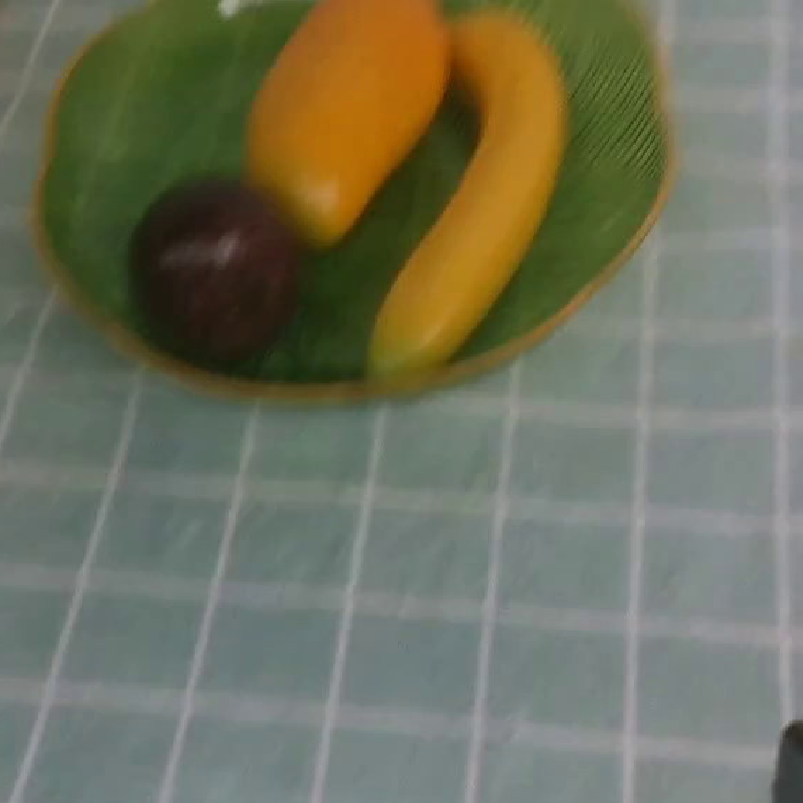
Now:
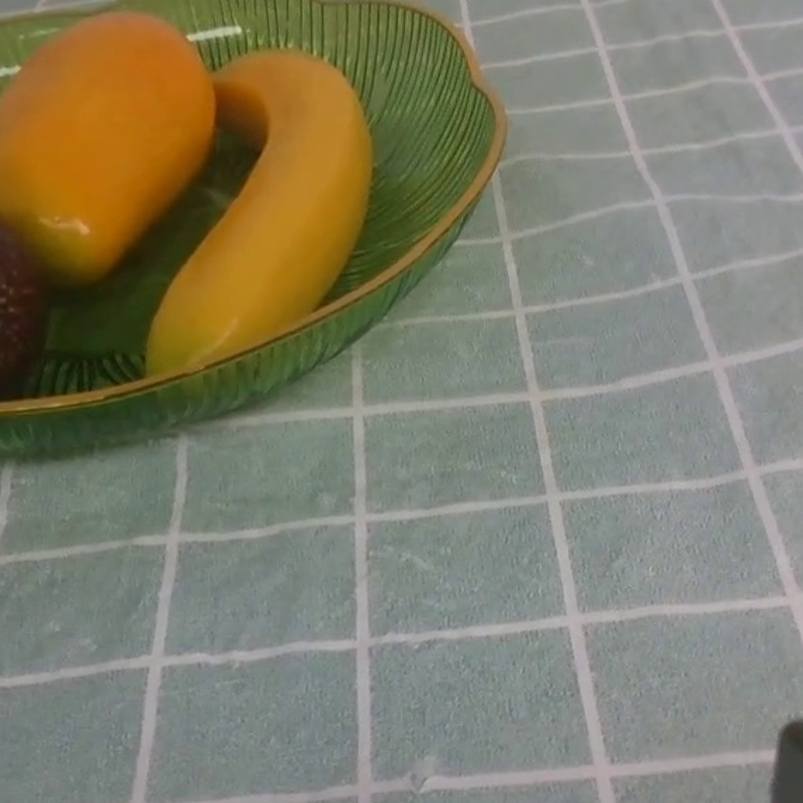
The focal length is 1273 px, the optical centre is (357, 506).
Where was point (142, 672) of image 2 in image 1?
[341, 605]
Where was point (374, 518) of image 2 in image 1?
[509, 509]
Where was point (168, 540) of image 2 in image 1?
[363, 499]
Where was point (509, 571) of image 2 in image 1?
[597, 573]
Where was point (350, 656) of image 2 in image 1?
[479, 625]
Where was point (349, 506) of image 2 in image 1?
[493, 495]
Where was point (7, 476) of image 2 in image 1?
[254, 416]
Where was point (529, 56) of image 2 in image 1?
[704, 36]
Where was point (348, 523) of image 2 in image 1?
[491, 510]
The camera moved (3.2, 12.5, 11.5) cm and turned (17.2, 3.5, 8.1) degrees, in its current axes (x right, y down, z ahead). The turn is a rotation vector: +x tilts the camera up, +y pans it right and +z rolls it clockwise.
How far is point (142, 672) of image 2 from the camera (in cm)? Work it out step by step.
Match in image 1: (341, 605)
Lens distortion: small
With the camera's turn undone = (341, 605) rotated by (-17.2, -3.5, -8.1) degrees = (302, 1018)
Disparity in y = 1018 - 672 = 346 px
Pixels from centre = 1018 - 506 = 512 px
Depth = (focal length * move down - pixels from centre * move ahead) / disparity = (1273 * 12.5 - 512 * 11.5) / 346 = (15912.5 - 5888) / 346 = 10024.5 / 346 = 29.0 cm
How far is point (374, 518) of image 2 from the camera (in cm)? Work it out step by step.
Match in image 1: (509, 509)
Lens distortion: small
With the camera's turn undone = (509, 509) rotated by (-17.2, -3.5, -8.1) degrees = (462, 884)
Disparity in y = 884 - 518 = 366 px
Pixels from centre = 884 - 506 = 378 px
Depth = (focal length * move down - pixels from centre * move ahead) / disparity = (1273 * 12.5 - 378 * 11.5) / 366 = (15912.5 - 4347) / 366 = 11565.5 / 366 = 31.6 cm
